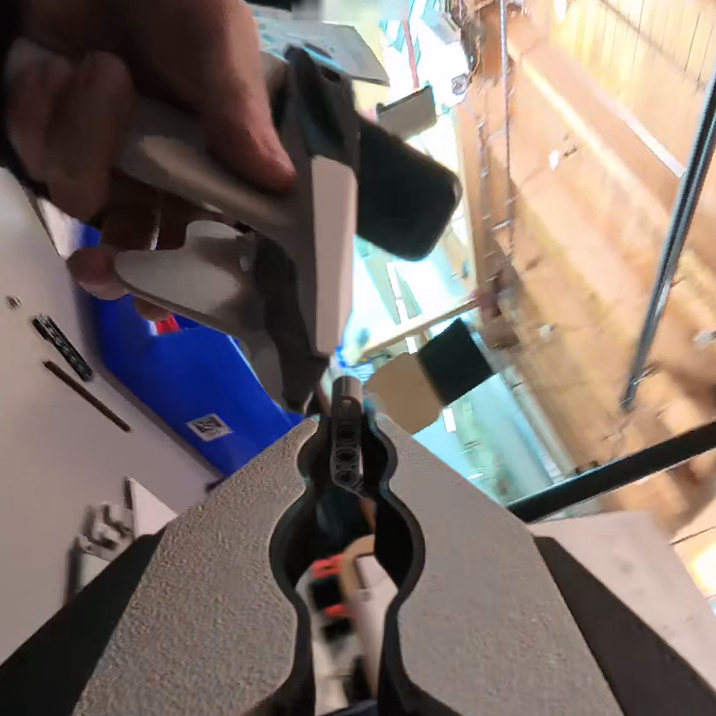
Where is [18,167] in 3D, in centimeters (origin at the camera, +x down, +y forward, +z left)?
(-6.2, 21.9, 11.6)

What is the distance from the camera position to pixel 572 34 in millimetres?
5169

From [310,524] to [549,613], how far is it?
0.043 meters

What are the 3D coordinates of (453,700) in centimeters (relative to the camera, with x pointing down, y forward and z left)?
(4.0, 6.3, -1.1)

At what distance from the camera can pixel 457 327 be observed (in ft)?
7.597

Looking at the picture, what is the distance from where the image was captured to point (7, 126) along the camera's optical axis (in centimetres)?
20.9

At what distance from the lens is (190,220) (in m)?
0.225

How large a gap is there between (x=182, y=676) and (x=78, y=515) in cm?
31.8

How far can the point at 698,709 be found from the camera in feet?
0.205

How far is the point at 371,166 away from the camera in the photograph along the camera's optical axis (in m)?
0.282

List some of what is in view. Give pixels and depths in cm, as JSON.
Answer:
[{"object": "L-shaped grey beam", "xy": [345, 448], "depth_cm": 13.2}]

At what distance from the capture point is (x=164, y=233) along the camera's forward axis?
22.5 cm

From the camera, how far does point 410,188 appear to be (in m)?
0.285
